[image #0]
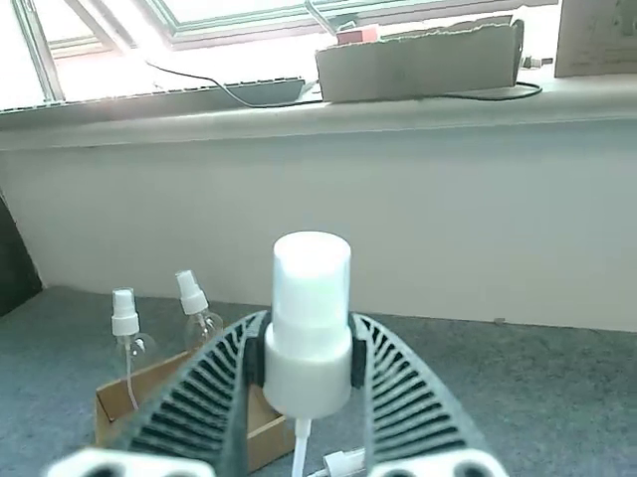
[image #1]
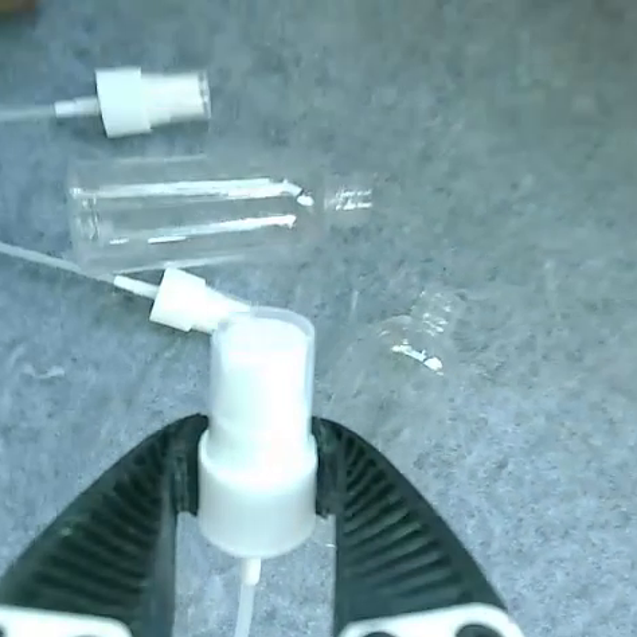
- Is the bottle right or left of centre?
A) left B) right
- A
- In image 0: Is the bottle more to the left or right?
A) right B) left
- B
